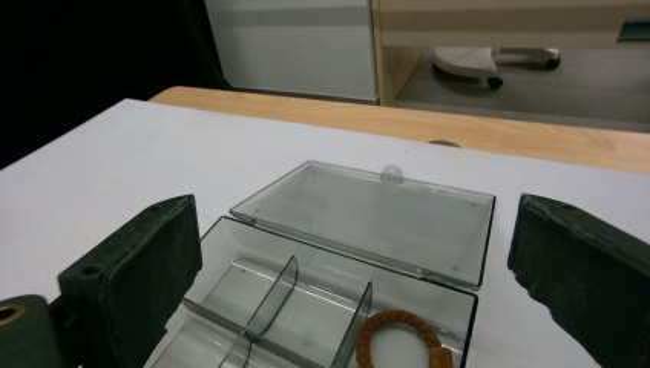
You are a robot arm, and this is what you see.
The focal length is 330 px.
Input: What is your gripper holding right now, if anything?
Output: Nothing, the jaws are open.
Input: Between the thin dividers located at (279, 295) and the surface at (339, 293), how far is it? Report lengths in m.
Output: Roughly 0.042 metres
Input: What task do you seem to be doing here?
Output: I seem to be putting something into or taking something out of a compartment box.
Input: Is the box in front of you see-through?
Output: Yes, it's see-through.
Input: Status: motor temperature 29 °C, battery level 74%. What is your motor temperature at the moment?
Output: My motor temperature is 29 °C.
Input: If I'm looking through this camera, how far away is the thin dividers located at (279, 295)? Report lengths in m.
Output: Roughly 0.232 metres
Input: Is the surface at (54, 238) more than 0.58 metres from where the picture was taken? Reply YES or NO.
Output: NO
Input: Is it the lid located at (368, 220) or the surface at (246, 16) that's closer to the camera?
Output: The lid located at (368, 220)
